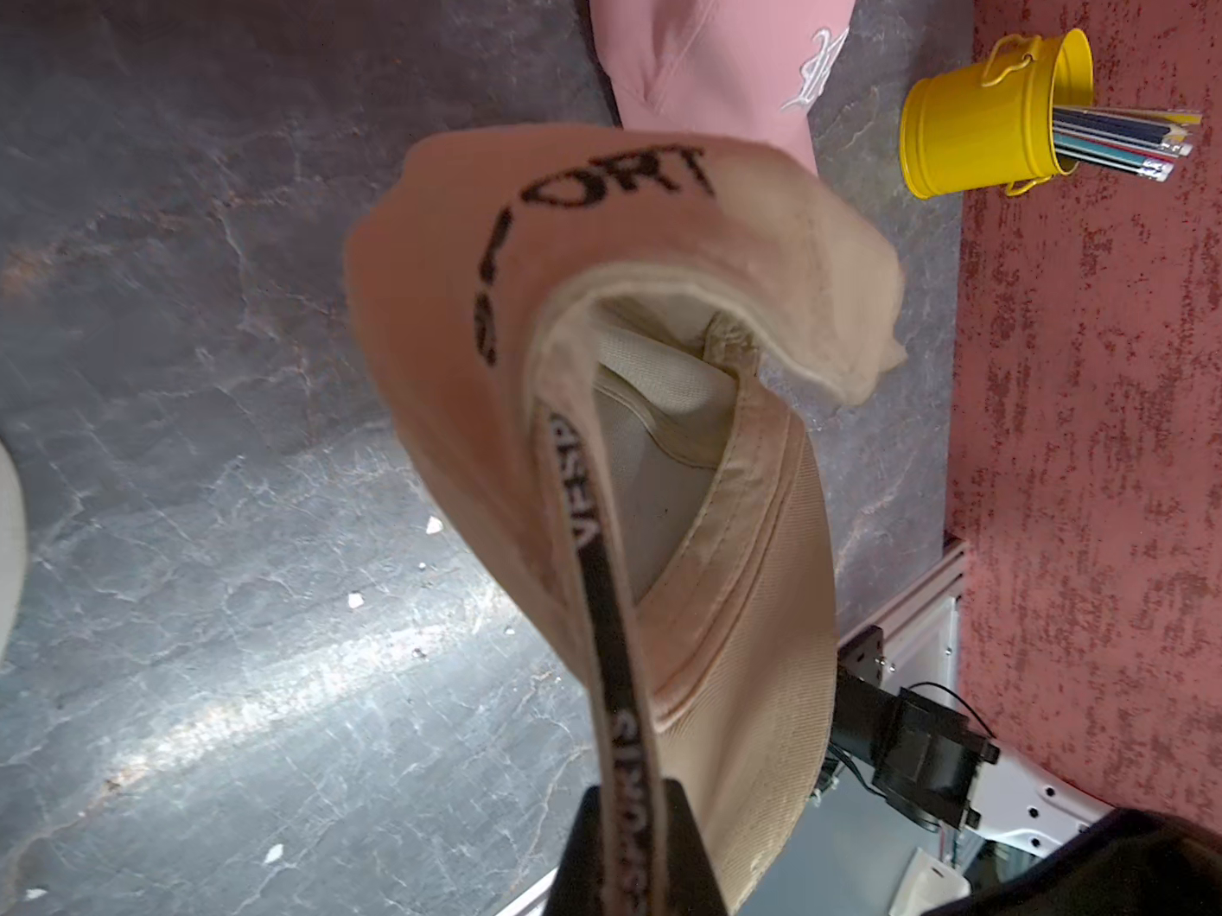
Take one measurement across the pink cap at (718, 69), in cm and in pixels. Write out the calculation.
Actual size ≈ 12.0 cm
Edge pixels: (605, 69), (830, 69)
Size in pixels = 830 - 605 = 225 px
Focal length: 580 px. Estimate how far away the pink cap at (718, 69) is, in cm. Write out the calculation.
Distance from the camera = focal length * actual size / size in pixels = 580 * 12.0 / 225 = 30.9 cm
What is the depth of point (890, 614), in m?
0.644
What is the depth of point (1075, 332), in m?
0.602
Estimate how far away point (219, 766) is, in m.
0.254
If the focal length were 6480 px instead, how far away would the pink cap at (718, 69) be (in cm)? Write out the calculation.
Distance from the camera = focal length * actual size / size in pixels = 6480 * 12.0 / 225 = 345.6 cm
